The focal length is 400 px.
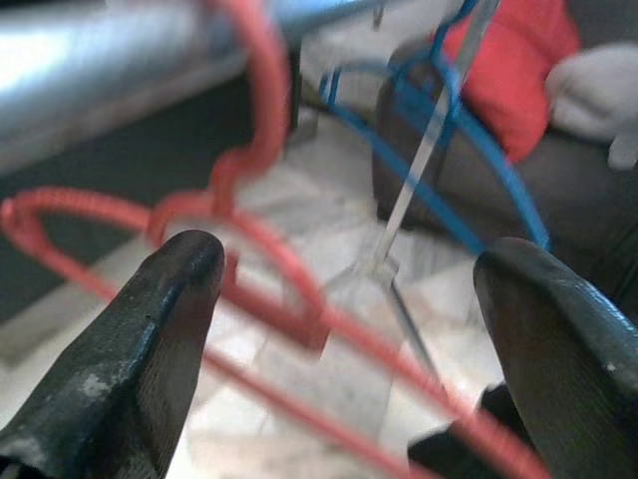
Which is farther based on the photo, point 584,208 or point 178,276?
point 584,208

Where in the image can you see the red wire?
(272,312)

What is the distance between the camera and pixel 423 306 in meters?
1.06

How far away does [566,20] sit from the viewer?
1.12 metres

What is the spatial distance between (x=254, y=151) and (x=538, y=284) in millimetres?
71

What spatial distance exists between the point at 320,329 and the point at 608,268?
37.60 inches

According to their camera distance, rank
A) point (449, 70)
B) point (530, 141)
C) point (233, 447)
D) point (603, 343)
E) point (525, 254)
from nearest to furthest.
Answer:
point (603, 343) → point (525, 254) → point (449, 70) → point (233, 447) → point (530, 141)

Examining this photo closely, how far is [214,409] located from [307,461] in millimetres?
214

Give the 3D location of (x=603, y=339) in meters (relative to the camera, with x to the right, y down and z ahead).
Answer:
(0.044, 0.015, 0.061)

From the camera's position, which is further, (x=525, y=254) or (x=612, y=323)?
(x=525, y=254)

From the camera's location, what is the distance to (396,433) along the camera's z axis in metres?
0.81

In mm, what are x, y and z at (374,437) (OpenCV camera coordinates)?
(113, 398, 806)

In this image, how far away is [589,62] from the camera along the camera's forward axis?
873 millimetres

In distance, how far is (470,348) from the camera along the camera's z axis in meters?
0.97

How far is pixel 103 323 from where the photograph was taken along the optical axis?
6.4cm

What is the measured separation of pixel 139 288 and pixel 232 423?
32.47 inches

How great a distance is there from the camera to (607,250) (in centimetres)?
92.1

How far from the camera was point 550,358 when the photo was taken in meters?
0.07
